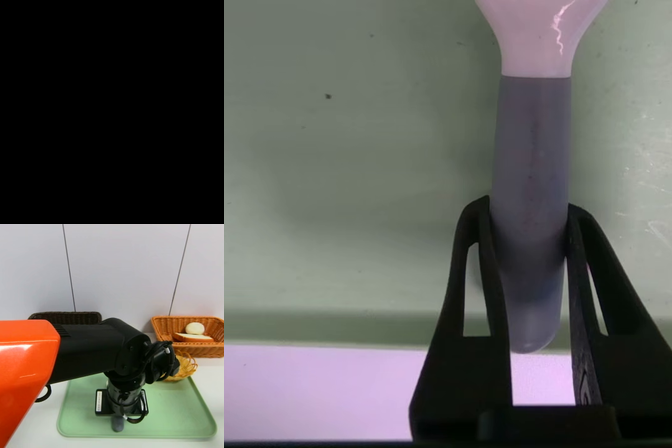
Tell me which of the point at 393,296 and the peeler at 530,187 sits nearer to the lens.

The peeler at 530,187

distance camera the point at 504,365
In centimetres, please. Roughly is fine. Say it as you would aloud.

Nine centimetres

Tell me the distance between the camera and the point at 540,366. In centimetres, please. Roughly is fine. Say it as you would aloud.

Sixteen centimetres

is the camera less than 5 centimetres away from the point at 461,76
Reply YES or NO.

NO

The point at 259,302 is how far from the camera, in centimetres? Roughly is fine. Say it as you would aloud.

Sixteen centimetres

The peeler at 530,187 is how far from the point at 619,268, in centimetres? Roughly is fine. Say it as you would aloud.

Four centimetres

